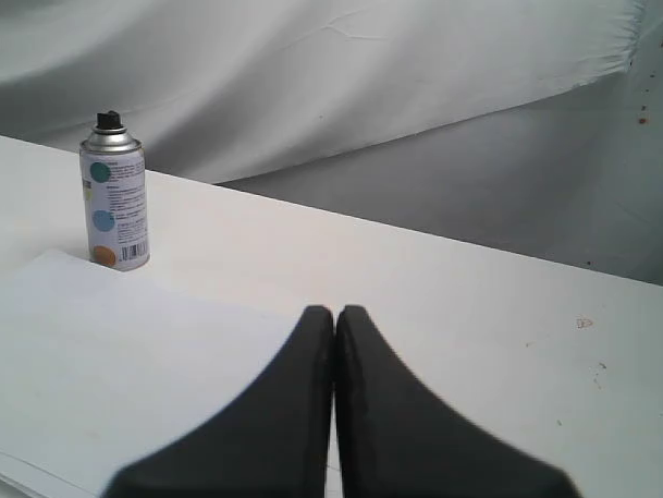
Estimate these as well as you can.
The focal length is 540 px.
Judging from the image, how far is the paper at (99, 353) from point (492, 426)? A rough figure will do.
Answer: Estimated: 312 millimeters.
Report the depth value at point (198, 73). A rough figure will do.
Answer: Its depth is about 986 millimeters.
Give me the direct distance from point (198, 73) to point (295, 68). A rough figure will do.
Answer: It comes to 191 millimeters.
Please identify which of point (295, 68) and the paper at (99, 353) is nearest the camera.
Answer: It looks like the paper at (99, 353) is nearer.
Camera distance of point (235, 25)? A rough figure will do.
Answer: 925 millimeters from the camera.
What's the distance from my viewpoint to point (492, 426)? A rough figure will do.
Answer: 408 millimeters.
